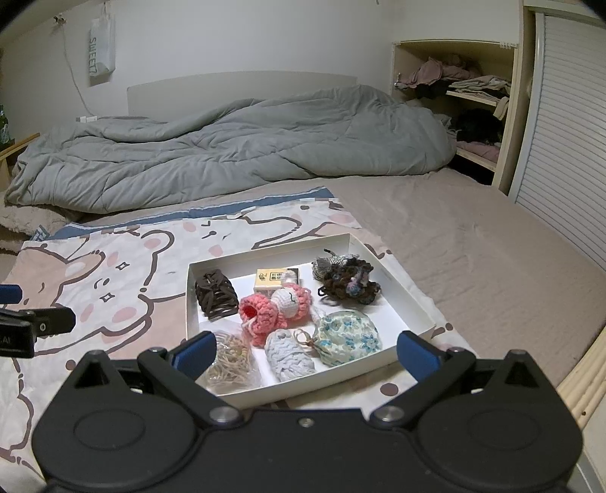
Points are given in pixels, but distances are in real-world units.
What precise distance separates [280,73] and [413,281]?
48.23 inches

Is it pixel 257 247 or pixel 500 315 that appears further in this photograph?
pixel 257 247

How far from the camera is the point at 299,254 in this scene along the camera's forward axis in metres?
0.542

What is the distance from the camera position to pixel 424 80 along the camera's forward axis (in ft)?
3.619

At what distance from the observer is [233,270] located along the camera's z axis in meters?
0.506

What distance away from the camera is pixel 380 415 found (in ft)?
0.179

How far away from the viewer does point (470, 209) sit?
0.794 m

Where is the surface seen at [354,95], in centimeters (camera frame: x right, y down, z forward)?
(21.0, -78.5, 114.4)

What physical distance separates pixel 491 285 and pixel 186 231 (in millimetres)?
711

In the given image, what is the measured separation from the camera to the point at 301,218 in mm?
691

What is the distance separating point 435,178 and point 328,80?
77.2 cm

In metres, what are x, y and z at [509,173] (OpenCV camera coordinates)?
(0.785, -0.350, 0.862)

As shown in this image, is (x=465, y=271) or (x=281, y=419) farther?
(x=465, y=271)

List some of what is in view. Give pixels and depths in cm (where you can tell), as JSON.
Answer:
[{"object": "white bag", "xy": [101, 49]}, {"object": "floral pouch", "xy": [349, 338], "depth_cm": 36.3}, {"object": "slatted door", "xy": [568, 152]}, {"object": "rumpled grey duvet", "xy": [227, 152], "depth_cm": 87.9}, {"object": "small tan box", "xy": [271, 280], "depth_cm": 46.6}, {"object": "shallow white box", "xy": [413, 303], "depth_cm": 39.8}]

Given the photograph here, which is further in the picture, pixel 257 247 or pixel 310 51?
pixel 310 51

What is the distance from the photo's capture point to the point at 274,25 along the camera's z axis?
3.311 ft

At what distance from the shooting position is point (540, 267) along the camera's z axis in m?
0.555

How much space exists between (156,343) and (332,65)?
4.840ft
